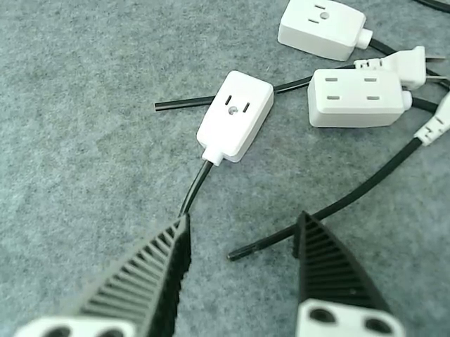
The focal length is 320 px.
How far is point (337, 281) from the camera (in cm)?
9.5
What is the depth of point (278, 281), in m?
0.179
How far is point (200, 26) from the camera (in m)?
0.226
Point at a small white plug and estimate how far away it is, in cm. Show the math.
Location: (346, 97)
Endpoints: (308, 98), (411, 98)
Size in pixels = 411 − 308 = 103 px
Real size ≈ 5.7 cm
Distance = focal length × real size ÷ size in pixels = 320 × 5.7 ÷ 103 = 17.7 cm
